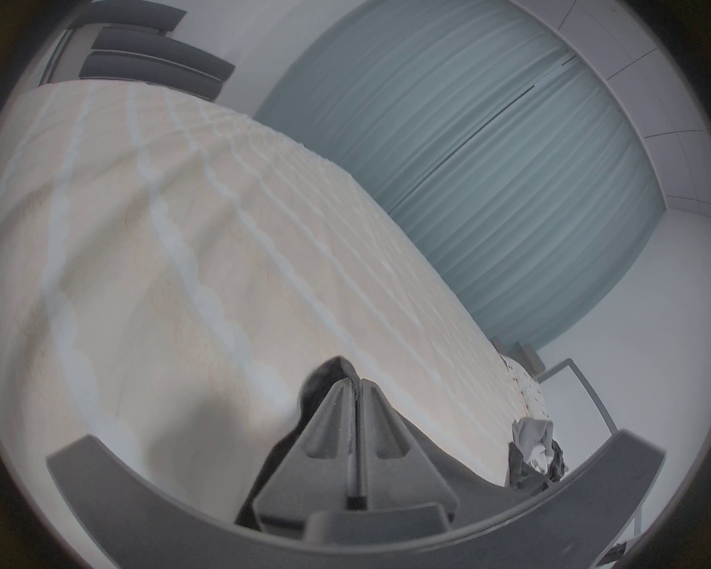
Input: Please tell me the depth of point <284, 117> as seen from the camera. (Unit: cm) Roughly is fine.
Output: 132
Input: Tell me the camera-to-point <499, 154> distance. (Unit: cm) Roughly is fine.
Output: 96
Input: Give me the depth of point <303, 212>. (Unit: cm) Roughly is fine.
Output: 26
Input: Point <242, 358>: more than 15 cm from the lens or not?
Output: no
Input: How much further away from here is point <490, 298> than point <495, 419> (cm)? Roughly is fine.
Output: 98
